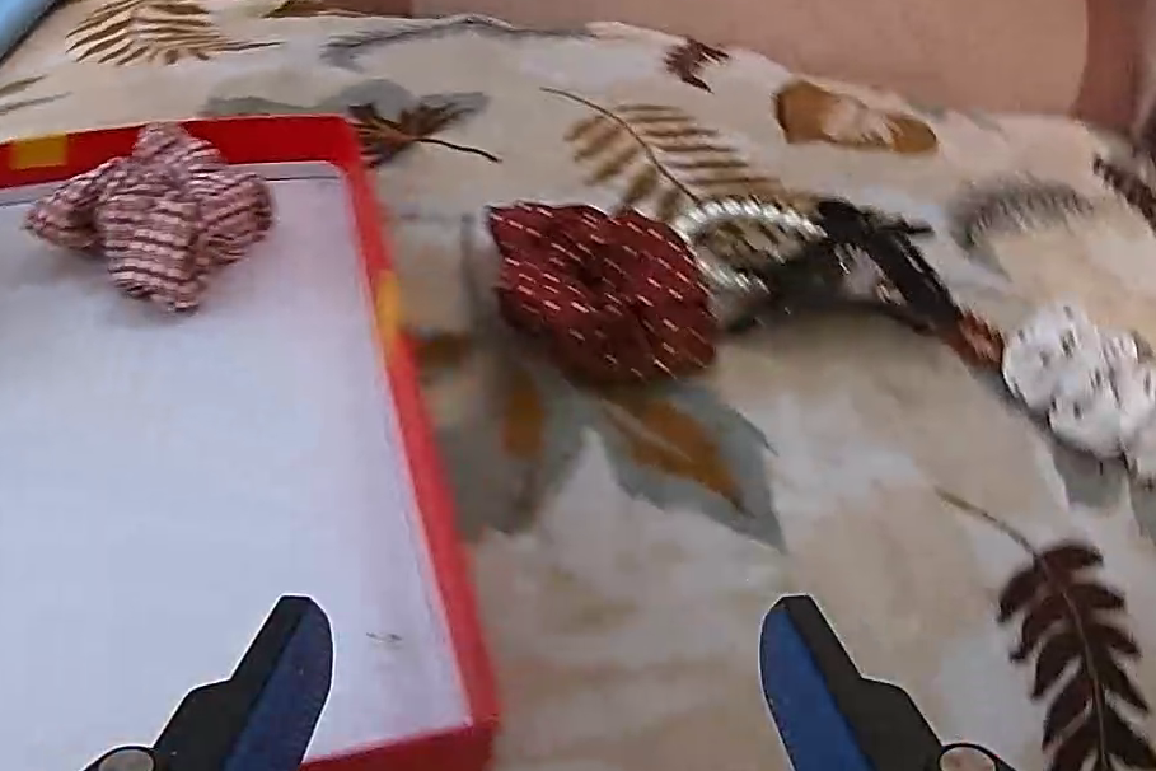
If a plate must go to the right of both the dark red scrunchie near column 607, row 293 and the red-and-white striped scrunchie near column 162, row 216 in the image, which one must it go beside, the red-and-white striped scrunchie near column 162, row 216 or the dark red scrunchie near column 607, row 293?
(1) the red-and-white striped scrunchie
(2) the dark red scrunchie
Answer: (2)
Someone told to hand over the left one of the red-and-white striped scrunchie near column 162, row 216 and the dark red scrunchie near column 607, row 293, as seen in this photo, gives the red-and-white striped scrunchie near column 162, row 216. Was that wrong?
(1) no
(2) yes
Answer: (1)
